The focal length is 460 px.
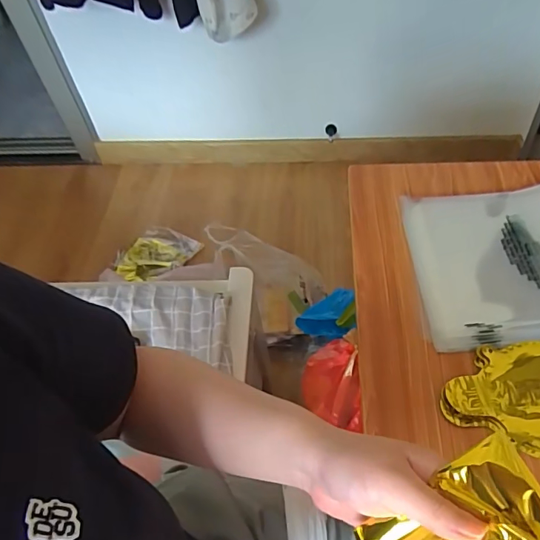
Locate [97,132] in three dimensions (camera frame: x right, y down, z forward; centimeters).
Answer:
(-63.1, -48.4, 196.6)

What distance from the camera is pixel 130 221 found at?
200.8 centimetres

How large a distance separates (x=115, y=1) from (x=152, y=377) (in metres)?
1.314

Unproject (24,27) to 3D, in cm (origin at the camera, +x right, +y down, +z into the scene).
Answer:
(-74.3, -72.5, 171.2)

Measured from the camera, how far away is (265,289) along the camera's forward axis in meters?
1.350

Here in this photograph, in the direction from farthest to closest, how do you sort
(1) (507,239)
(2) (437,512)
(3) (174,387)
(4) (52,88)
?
(4) (52,88), (1) (507,239), (3) (174,387), (2) (437,512)

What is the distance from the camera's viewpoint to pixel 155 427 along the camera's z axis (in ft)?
1.335

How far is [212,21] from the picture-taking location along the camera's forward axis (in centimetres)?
141.3

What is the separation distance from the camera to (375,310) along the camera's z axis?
1.545 ft

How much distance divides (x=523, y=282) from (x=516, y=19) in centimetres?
121.5

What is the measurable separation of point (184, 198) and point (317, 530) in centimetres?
156.8

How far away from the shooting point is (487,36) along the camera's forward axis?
1.443m

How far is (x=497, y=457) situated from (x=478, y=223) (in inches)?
13.87

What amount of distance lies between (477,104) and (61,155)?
160.6 centimetres

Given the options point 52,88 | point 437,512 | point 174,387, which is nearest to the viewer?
point 437,512

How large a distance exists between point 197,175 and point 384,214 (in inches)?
57.94

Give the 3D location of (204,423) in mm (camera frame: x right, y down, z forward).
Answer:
(-52, 130, 373)

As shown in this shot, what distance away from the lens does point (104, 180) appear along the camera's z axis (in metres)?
2.014

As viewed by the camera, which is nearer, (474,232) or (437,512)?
(437,512)

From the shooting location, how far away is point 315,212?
1778 millimetres

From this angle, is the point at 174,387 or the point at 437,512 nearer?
the point at 437,512

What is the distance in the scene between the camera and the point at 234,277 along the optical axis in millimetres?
1013
